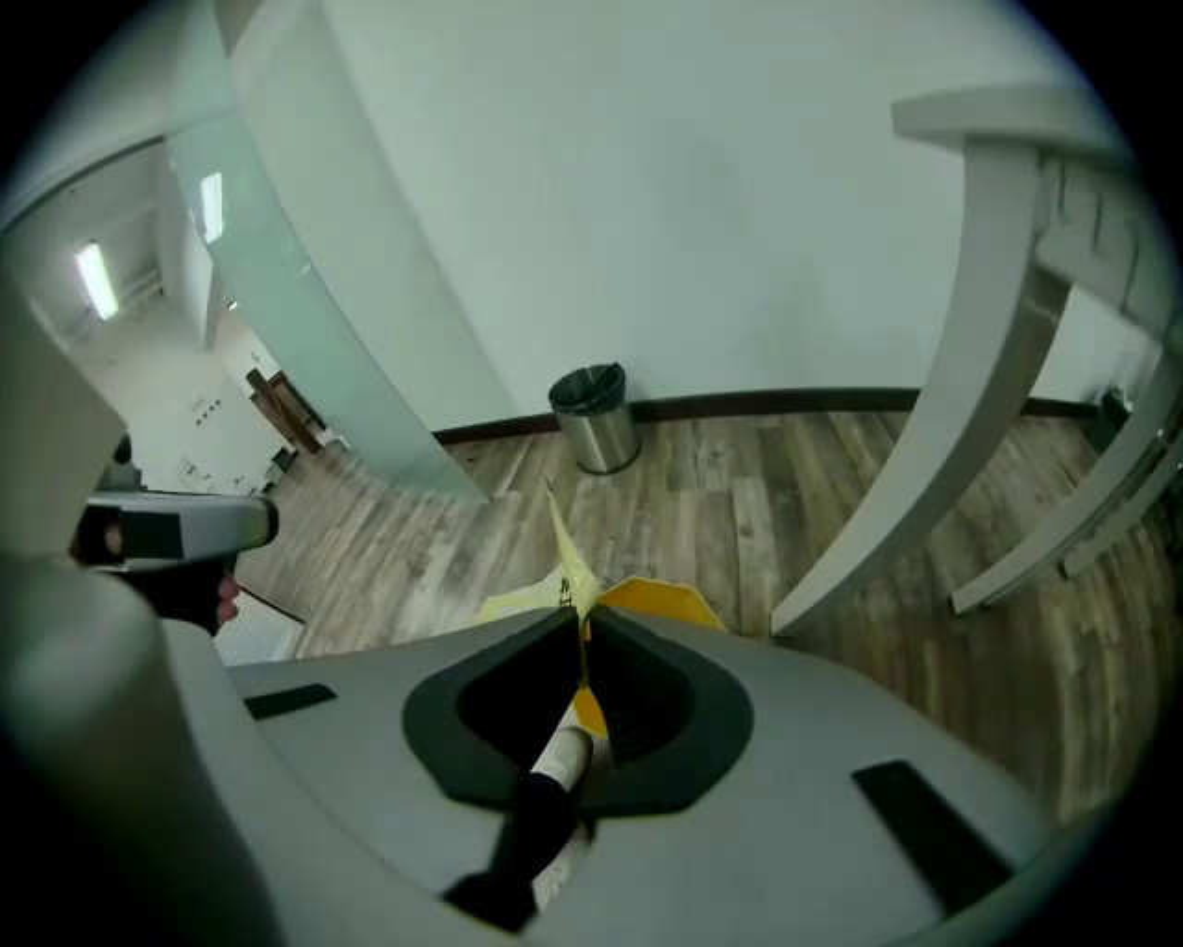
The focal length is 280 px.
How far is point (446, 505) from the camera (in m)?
1.099
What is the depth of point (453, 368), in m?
1.087
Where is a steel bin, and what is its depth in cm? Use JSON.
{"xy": [596, 420], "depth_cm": 80.0}
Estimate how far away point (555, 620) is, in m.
0.094
